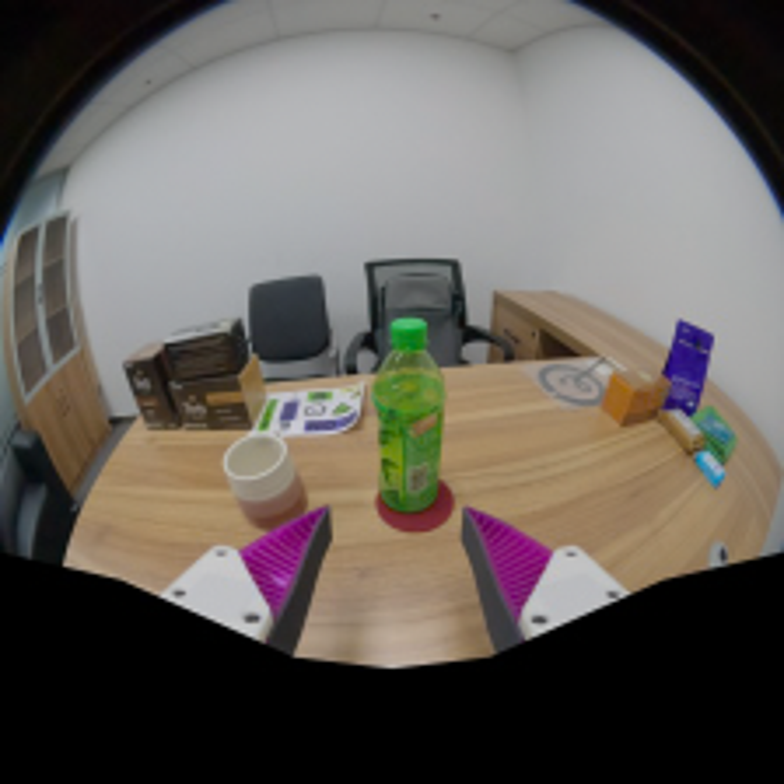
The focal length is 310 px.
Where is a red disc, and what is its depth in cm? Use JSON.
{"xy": [439, 509], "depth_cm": 31.8}
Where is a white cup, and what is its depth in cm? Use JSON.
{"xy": [264, 484], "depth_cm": 27.1}
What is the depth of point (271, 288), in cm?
127.7
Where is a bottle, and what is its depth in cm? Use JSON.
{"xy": [411, 397], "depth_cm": 25.5}
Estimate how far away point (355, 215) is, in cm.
138.0
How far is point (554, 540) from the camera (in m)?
0.264
